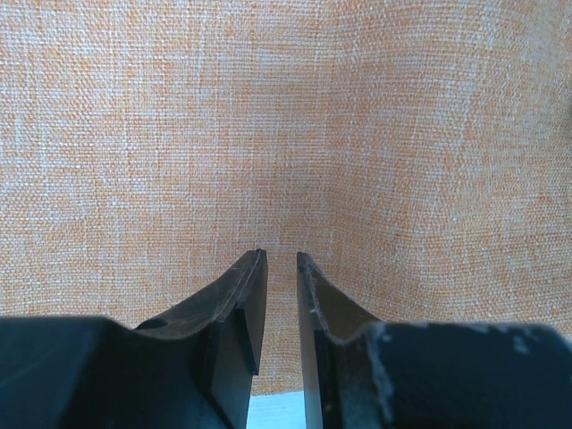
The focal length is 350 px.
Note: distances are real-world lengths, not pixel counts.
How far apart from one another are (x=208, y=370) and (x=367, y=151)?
0.12 metres

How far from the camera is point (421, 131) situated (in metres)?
0.15

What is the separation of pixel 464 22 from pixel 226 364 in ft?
0.49

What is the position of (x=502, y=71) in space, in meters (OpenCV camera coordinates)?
(0.089, -0.061, 0.144)

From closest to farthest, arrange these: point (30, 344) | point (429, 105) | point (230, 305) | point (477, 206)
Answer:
point (30, 344) < point (230, 305) < point (429, 105) < point (477, 206)

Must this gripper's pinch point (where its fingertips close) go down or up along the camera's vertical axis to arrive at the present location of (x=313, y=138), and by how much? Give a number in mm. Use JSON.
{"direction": "up", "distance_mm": 50}

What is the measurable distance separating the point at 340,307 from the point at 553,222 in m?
0.14

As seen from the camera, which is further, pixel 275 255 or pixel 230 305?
pixel 275 255

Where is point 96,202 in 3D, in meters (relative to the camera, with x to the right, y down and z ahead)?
(-0.081, -0.007, 0.146)

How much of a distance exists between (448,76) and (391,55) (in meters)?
0.02

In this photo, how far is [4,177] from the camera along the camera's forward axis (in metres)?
0.14

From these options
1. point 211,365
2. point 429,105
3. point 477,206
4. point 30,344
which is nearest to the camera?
point 30,344

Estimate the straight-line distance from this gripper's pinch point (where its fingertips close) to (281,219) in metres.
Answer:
0.02

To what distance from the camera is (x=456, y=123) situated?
14.7cm

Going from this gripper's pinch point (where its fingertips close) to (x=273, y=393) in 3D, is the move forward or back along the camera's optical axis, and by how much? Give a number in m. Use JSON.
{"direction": "forward", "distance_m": 0.029}

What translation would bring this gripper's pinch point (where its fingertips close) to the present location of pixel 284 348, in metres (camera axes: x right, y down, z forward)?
(0.002, 0.048, 0.022)

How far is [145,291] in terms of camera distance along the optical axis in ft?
0.52

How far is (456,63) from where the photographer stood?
0.14m

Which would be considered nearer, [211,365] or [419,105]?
[211,365]

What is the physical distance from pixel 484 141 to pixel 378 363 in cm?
15.2

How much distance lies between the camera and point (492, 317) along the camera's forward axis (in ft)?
0.57

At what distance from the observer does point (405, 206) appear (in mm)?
156

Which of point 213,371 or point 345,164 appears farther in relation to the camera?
point 345,164

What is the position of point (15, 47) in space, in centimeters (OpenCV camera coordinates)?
(-10.1, -6.3, 12.8)

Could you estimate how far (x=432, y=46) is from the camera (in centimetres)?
13.7

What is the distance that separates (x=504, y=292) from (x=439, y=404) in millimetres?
173

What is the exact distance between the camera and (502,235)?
0.561 feet
